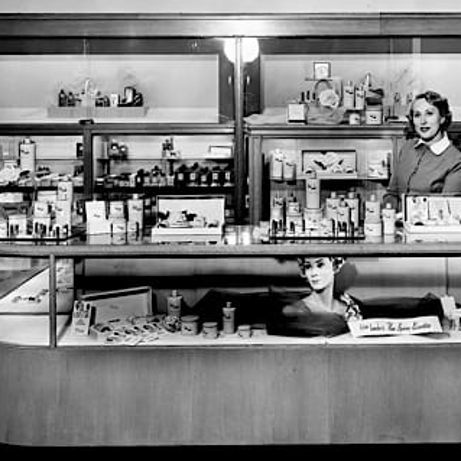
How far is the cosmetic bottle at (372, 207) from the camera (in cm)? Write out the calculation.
Edge pixels: (372, 194), (371, 223)
Actual size ~ 13.3 cm
Size in pixels = sqrt((372 - 371)**2 + (223 - 194)**2) = 29 px
Focal length ~ 890 px
Depth = focal length * actual size / size in pixels = 890 * 13.3 / 29 = 408.2 cm
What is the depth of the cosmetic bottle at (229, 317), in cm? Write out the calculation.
Edge pixels: (228, 301), (228, 334)
Actual size ~ 14.4 cm
Size in pixels = 334 - 301 = 33 px
Depth = focal length * actual size / size in pixels = 890 * 14.4 / 33 = 388.4 cm
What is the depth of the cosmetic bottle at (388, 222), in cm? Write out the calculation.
Edge pixels: (388, 203), (390, 235)
Actual size ~ 14.4 cm
Size in pixels = sqrt((390 - 388)**2 + (235 - 203)**2) = 32 px
Depth = focal length * actual size / size in pixels = 890 * 14.4 / 32 = 400.5 cm
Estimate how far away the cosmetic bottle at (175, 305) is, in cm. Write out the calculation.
Edge pixels: (175, 289), (173, 317)
Actual size ~ 12.7 cm
Size in pixels = sqrt((175 - 173)**2 + (317 - 289)**2) = 28 px
Depth = focal length * actual size / size in pixels = 890 * 12.7 / 28 = 403.7 cm
